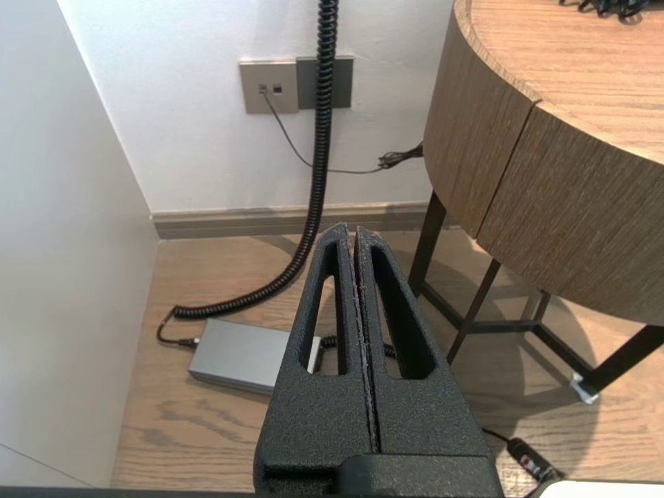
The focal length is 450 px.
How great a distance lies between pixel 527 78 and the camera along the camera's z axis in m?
0.333

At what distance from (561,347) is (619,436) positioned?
0.523 feet

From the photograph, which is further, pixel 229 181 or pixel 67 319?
pixel 229 181

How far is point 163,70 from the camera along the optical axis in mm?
652

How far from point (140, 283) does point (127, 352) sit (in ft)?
0.435

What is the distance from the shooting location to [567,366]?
79.9cm

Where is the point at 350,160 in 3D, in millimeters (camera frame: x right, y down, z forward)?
(33, -163, 829)

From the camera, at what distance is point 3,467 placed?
42.7 cm

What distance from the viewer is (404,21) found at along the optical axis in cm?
62.8

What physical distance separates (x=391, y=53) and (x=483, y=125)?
1.207ft

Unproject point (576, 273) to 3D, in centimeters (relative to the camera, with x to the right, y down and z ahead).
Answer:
(19.2, 1.9, 35.9)

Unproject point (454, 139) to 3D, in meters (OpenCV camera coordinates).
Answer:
(0.106, -0.095, 0.395)

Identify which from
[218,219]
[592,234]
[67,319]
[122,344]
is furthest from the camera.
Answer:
[218,219]

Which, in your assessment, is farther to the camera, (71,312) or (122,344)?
(122,344)

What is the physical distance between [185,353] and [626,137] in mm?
717

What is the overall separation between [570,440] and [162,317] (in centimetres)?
72.9

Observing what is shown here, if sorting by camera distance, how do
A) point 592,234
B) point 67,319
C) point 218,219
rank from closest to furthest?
point 592,234
point 67,319
point 218,219

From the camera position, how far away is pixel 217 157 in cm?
79.4

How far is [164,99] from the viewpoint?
692 mm

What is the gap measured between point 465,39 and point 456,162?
0.098m

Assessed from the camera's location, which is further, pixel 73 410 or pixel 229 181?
pixel 229 181

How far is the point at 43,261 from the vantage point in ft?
1.671

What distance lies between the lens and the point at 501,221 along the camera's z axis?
1.254 feet
